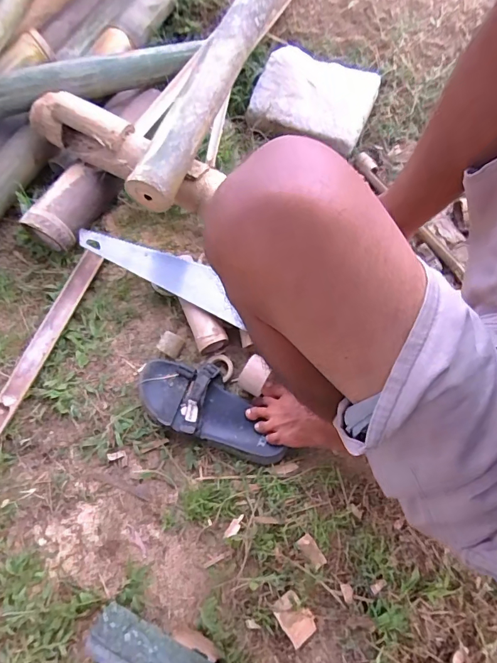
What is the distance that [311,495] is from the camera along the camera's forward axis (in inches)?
26.49

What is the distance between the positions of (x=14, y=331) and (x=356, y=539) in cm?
72.5

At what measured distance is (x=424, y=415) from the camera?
0.987 feet

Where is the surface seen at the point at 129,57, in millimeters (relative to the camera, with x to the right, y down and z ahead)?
(-259, -596, 908)

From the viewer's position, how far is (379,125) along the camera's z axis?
3.020 ft

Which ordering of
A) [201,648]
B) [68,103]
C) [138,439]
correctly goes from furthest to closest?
[68,103] > [138,439] > [201,648]

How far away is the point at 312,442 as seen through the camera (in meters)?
0.65

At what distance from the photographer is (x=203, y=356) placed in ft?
2.55

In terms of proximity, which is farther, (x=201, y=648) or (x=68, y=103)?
(x=68, y=103)

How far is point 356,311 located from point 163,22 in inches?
45.09

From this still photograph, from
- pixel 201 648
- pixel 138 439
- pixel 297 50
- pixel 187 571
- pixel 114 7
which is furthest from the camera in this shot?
pixel 114 7

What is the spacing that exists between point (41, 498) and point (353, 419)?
1.927 feet

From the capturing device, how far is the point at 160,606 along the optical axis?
632 mm

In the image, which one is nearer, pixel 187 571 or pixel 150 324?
pixel 187 571

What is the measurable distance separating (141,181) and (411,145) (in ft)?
1.98

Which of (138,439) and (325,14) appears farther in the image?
(325,14)

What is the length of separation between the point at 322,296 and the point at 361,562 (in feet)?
1.74

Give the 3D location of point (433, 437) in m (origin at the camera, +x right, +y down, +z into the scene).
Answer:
(0.140, 0.081, 0.316)

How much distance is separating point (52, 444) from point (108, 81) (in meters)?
0.77

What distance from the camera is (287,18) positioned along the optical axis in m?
1.02

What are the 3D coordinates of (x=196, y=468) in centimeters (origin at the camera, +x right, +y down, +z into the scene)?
(-8.7, 23.0, 70.4)

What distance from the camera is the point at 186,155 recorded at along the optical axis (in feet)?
2.35

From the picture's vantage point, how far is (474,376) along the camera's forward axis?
300mm
